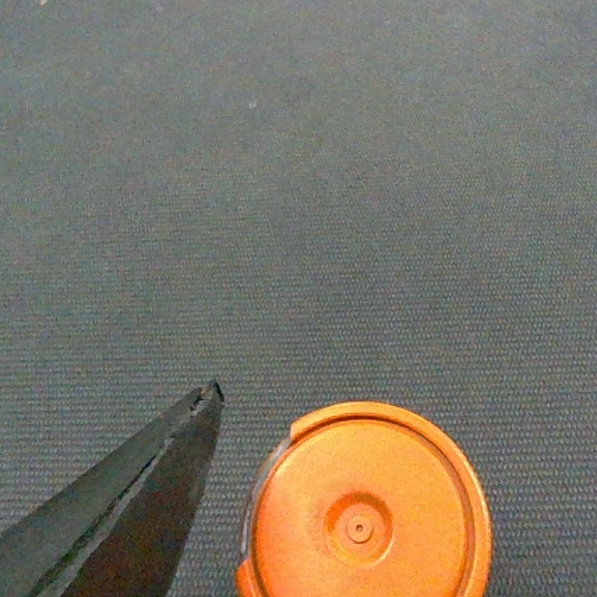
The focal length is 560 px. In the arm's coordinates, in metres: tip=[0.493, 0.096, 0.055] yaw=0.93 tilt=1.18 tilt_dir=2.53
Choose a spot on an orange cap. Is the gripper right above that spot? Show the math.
Orange cap: at (367, 511)
Where the gripper would land: (431, 418)
Error right in the picture ≈ -0.012 m
Error up in the picture ≈ -0.016 m
Picture right, in the arm's axes = (cos(yaw), sin(yaw)) = (cos(0.93), sin(0.93)) = (0.598, 0.802)
Picture up, in the arm's axes = (-sin(yaw), cos(yaw)) = (-0.802, 0.598)
Move = error right * picture right + error up * picture up = -0.012 * (0.598, 0.802) + (-0.016) * (-0.802, 0.598) = (0.006, -0.019) m
Goal = tip + move = (0.493, 0.096) + (0.006, -0.019) = (0.499, 0.077) m
Length of the move = sqrt(0.006^2 + (-0.019)^2) = 0.01992 m
Lined up (within 0.02 m)? 0.01992 < 0.02, so yes
